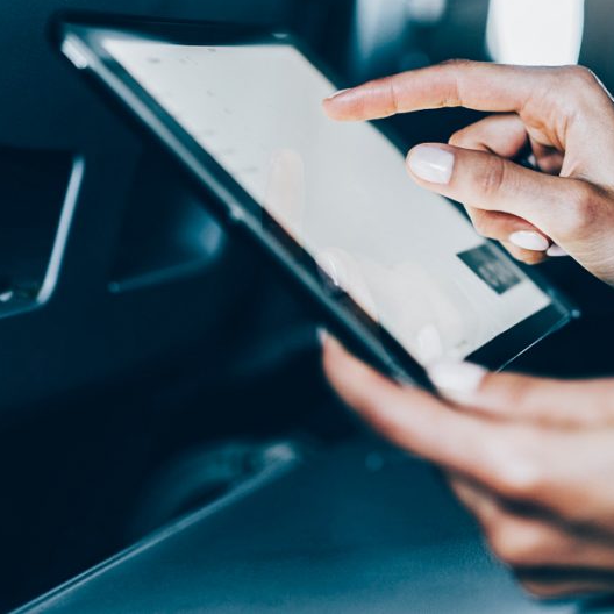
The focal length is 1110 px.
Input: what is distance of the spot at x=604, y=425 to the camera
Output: Around 12.6 in
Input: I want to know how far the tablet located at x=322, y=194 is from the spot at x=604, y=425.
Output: Around 5.9 in
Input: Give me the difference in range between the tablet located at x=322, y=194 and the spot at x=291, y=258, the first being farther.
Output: Around 2.2 in
